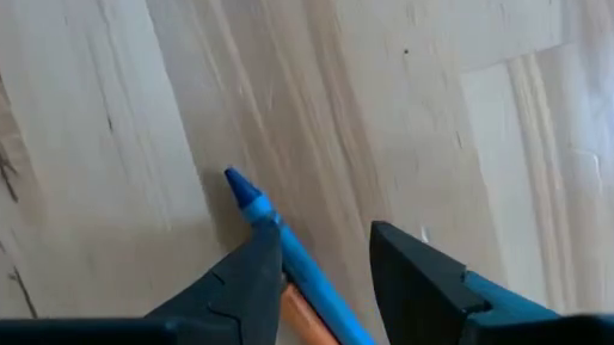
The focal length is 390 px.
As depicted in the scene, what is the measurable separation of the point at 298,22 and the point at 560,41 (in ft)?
0.29

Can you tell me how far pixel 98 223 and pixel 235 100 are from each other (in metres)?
0.05

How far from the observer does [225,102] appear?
0.377 ft

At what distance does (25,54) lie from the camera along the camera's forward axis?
105 mm

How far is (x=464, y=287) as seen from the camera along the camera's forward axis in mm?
69

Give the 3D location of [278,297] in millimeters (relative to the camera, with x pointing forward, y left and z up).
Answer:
(92, 7, -30)

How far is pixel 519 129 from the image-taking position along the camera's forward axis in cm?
13.1

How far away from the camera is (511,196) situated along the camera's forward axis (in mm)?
132

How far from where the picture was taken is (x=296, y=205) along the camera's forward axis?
0.394 ft

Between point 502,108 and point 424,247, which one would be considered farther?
point 502,108

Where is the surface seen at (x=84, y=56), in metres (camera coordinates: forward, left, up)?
(0.108, 0.064, 0.033)

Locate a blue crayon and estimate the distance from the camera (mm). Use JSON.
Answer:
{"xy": [300, 268], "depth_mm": 115}

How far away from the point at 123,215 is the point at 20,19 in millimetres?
62

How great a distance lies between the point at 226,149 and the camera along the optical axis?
0.12 meters

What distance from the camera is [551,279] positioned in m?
0.14

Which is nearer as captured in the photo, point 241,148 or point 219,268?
point 219,268

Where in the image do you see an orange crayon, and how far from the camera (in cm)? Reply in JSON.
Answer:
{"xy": [317, 344], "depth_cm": 11.9}

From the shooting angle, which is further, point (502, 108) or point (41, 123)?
point (502, 108)
